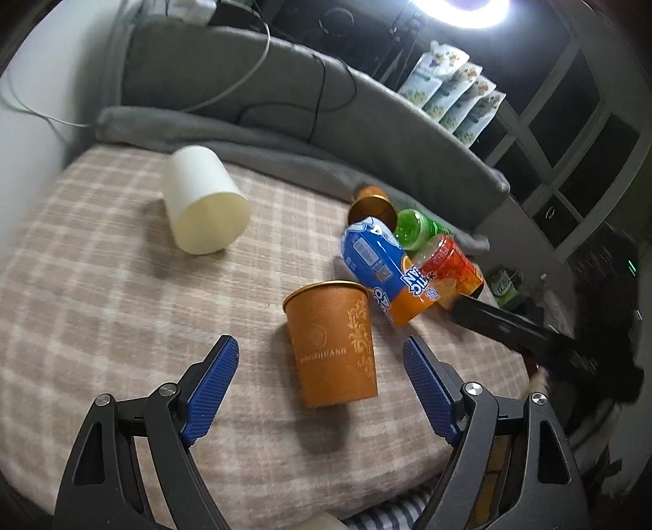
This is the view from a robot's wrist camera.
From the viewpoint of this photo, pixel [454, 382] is 7.7 cm away.
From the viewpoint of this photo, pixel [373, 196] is 32.0 cm away.
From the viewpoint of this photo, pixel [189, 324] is 17.4 cm away.
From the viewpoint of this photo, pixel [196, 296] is 19.2 cm away.
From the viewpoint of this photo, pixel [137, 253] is 18.3 cm away.
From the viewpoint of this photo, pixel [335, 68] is 27.6 cm away.
